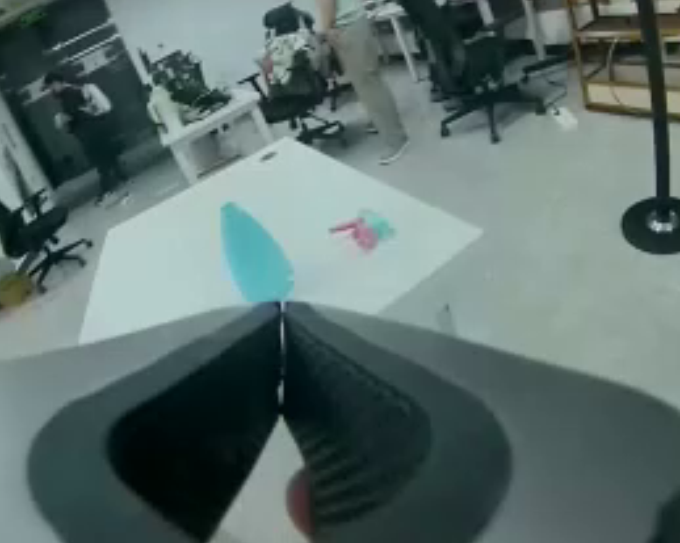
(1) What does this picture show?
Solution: A gripper is in front of a white table with a flat blue object and some small pink and teal items, in an office with desks, chairs and people in the background.
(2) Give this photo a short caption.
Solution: Gripper over a white table
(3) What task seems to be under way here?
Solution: The gripper seems to be handling the blue object at its tips, above or near the table.
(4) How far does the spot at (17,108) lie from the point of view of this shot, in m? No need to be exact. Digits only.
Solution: 3.7
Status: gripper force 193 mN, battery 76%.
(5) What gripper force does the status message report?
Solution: The reported gripper force is 193 mN.
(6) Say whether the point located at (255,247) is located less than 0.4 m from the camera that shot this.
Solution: No.
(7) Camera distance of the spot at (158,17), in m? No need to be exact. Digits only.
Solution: 3.8
